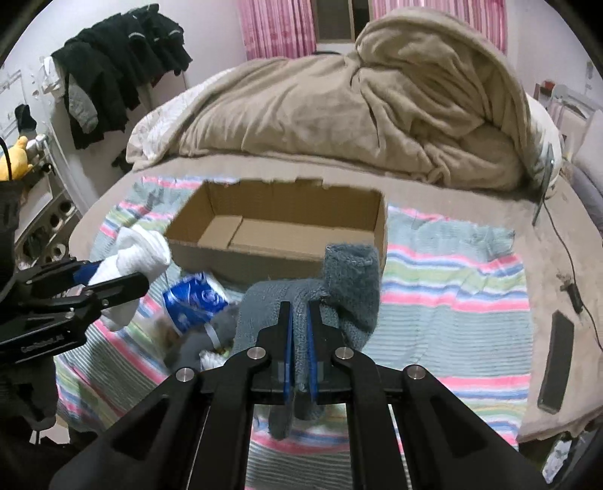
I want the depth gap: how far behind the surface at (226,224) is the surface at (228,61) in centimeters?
165.7 centimeters
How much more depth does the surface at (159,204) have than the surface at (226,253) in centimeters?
21.9 centimeters
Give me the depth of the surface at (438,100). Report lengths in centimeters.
32.5 centimeters
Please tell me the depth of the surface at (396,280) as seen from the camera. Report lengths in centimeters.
24.4 centimeters
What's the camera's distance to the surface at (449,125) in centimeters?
34.5 centimeters
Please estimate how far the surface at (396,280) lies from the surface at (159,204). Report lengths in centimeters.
47.7 centimeters
